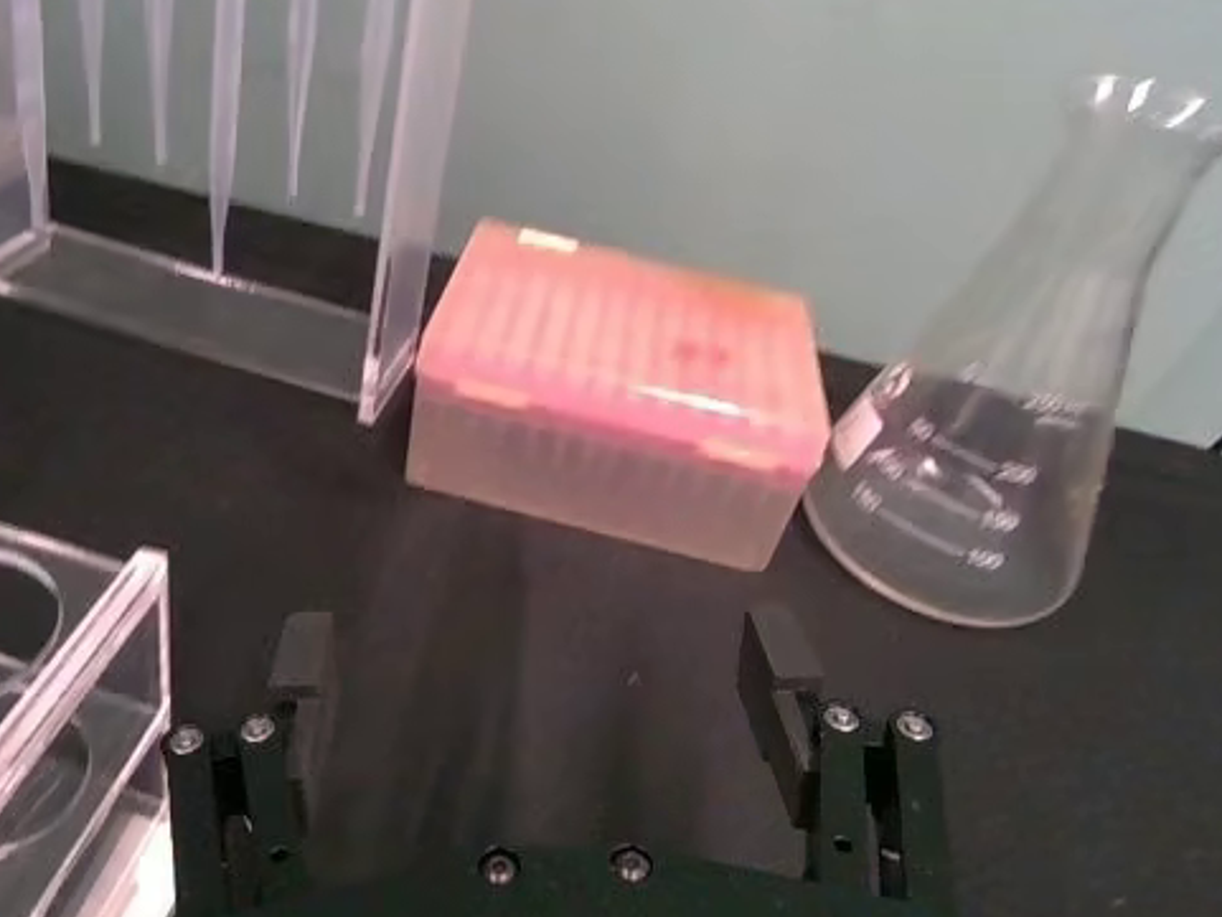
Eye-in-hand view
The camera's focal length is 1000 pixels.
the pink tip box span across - 118 mm
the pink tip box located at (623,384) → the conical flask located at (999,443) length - 102 mm
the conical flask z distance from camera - 269 mm
